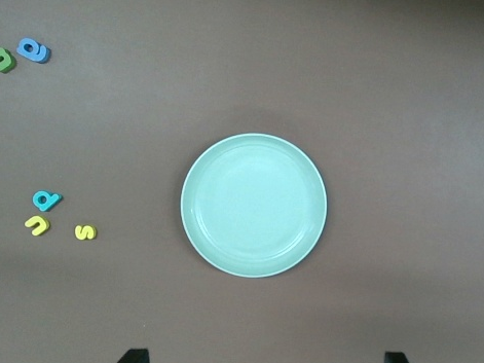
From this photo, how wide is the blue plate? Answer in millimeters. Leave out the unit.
198
